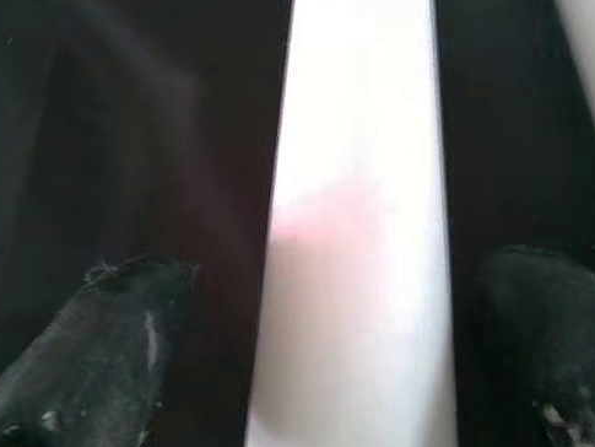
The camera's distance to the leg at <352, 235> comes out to 0.10 m.
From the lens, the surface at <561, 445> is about 0.07 m away.
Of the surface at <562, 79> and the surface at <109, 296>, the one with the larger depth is the surface at <562, 79>.
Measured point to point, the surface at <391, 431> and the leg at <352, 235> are 0.04 m apart.
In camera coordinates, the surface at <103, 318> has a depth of 0.07 m.
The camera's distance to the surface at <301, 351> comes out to 0.09 m.
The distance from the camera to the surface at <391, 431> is 0.08 m.
